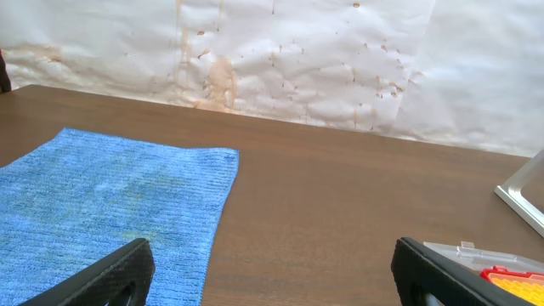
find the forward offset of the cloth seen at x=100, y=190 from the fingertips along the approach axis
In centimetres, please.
19.8 cm.

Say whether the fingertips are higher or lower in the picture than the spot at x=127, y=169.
In the picture, the fingertips appear lower than the spot at x=127, y=169.

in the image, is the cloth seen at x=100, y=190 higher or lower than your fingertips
In the image, the cloth seen at x=100, y=190 appears higher than the fingertips.

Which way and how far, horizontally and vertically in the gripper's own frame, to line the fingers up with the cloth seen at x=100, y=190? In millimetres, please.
You'd move 218 mm to the left and 118 mm down.

